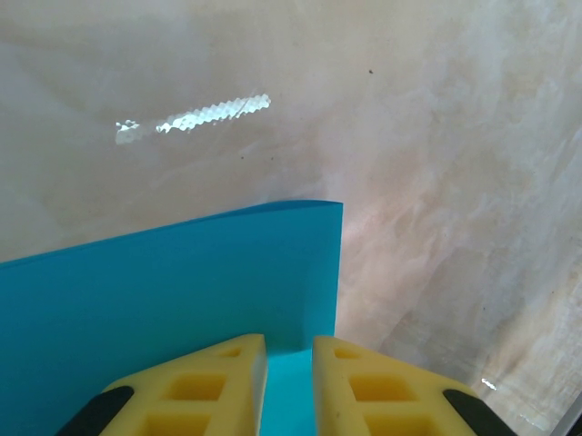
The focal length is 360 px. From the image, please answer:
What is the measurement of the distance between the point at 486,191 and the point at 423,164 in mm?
44

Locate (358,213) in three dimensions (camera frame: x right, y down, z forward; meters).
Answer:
(0.021, -0.002, 0.101)

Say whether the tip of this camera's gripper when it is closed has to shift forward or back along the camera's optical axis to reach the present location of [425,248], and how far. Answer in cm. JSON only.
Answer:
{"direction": "forward", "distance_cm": 3.1}

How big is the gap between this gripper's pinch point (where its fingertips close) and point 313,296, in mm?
16

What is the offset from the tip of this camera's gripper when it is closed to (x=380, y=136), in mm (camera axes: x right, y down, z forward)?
(25, -58, 5)

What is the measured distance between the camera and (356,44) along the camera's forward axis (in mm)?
86

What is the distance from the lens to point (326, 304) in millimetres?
101

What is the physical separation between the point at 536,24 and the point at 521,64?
0.049ft

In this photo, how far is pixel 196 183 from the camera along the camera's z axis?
7.2 cm

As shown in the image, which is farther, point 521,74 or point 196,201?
point 521,74

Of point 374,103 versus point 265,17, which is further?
point 374,103

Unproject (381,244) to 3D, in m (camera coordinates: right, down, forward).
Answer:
(0.030, 0.007, 0.111)

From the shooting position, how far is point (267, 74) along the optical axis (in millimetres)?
75

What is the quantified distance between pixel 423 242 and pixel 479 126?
46mm

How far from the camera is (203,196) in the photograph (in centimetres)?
7.4

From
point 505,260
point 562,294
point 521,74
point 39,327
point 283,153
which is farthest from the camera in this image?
point 562,294

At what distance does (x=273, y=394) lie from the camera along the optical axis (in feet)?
0.325

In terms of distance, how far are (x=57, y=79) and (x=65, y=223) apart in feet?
0.076

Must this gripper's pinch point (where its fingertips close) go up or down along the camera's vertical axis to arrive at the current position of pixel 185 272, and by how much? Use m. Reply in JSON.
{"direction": "up", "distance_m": 0.024}

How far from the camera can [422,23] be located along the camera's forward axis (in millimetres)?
96

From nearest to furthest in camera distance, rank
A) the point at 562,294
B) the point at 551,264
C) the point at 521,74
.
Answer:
1. the point at 521,74
2. the point at 551,264
3. the point at 562,294

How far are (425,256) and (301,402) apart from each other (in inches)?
2.53

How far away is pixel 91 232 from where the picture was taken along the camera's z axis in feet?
0.208

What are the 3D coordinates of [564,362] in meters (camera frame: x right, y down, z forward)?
(0.219, 0.111, 0.277)

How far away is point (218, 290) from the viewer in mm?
80

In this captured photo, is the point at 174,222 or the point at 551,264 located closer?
the point at 174,222

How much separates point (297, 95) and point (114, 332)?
0.205 ft
